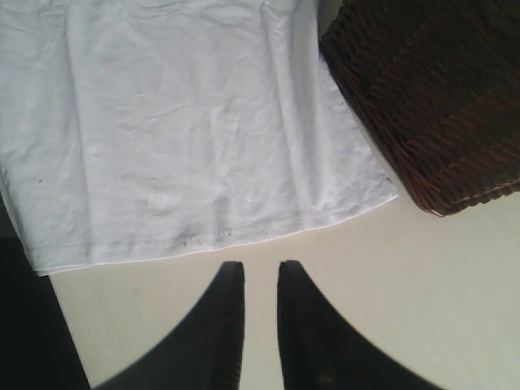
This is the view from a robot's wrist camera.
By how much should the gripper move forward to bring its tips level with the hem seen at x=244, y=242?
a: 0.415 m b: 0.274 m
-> b: 0.274 m
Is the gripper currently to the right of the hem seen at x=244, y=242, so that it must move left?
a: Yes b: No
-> a: Yes
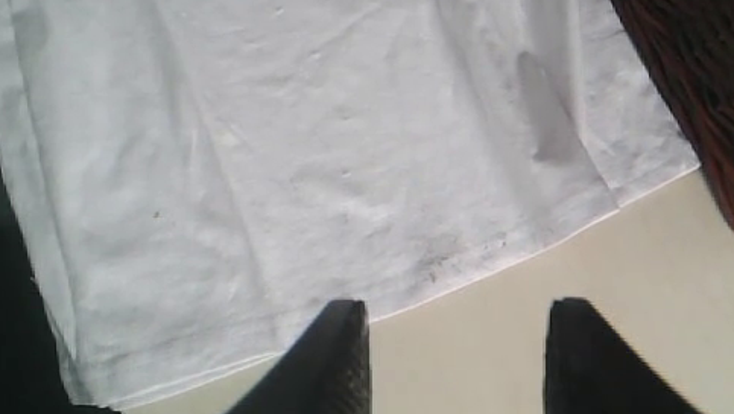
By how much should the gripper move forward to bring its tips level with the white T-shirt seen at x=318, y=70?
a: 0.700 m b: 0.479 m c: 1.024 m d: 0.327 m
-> d: 0.327 m
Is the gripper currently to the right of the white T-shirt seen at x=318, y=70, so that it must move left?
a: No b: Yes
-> b: Yes
